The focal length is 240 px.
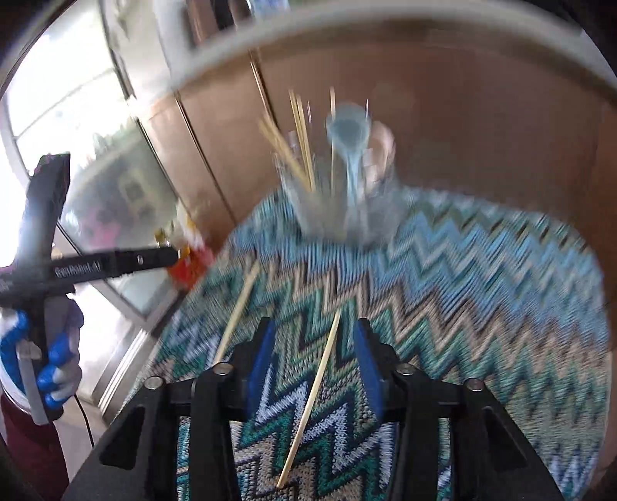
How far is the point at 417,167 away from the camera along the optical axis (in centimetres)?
33.0

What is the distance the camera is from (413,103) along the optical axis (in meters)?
0.254

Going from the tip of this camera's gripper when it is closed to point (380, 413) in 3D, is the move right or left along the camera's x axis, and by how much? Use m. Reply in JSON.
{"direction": "right", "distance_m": 0.020}

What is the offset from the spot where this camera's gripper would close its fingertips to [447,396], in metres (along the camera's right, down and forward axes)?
(0.045, 0.010, -0.066)

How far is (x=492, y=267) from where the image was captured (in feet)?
0.778

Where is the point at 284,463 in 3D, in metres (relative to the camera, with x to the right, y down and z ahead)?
(-0.027, 0.183, 0.157)

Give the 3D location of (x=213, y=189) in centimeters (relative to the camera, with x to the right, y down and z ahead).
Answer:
(-28.6, -20.9, 61.2)

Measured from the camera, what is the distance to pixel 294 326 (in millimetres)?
258

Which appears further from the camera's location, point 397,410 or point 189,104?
point 189,104

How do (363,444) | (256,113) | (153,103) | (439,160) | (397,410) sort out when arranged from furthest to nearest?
(153,103)
(256,113)
(439,160)
(363,444)
(397,410)

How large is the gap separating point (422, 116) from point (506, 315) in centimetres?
27.9

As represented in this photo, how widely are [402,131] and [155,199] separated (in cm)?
101.8

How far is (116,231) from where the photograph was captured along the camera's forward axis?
0.719 m

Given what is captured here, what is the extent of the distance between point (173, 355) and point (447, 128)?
489 millimetres

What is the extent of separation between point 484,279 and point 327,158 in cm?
24.6

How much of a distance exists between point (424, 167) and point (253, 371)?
1.204 feet

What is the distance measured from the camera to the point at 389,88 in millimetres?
252

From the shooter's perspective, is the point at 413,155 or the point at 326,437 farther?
the point at 413,155

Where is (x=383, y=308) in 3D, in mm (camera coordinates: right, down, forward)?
(76, 50, 247)

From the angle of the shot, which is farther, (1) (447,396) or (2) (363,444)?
(2) (363,444)

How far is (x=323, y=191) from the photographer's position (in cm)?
26.0

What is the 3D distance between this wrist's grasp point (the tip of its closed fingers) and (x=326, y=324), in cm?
12.6

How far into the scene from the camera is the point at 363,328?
105 mm

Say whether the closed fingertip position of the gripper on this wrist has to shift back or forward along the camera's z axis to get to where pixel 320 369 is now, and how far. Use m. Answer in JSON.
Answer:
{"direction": "forward", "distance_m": 0.084}

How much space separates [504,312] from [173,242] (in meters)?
0.973

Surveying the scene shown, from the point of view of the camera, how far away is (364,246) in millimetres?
296

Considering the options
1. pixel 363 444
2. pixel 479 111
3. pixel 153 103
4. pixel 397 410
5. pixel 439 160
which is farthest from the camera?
pixel 153 103
